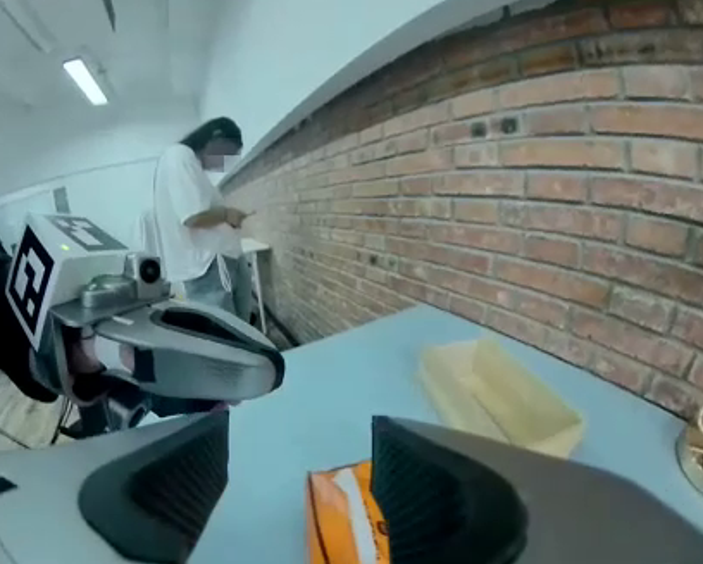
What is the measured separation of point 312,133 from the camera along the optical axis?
43.53 inches

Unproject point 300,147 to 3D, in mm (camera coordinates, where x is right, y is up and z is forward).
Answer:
(-242, 693, 1234)

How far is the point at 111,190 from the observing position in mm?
2992

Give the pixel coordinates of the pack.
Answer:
(336,547)

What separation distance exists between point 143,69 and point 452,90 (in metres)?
4.052

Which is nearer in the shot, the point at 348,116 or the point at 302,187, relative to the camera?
the point at 348,116

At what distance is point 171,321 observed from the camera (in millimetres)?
153

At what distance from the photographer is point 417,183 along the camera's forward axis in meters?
0.712

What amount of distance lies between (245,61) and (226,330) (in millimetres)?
1838

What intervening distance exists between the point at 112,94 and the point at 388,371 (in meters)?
4.846

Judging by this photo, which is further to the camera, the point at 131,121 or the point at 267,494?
the point at 131,121

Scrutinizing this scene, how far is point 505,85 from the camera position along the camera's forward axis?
0.440 metres

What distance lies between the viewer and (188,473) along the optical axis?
0.175 feet

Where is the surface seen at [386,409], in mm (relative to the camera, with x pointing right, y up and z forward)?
(62, -204, 396)

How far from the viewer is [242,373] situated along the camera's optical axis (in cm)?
12.1

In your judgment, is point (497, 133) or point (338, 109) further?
point (338, 109)

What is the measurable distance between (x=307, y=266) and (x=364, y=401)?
1115 millimetres

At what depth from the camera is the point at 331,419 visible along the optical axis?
0.376m
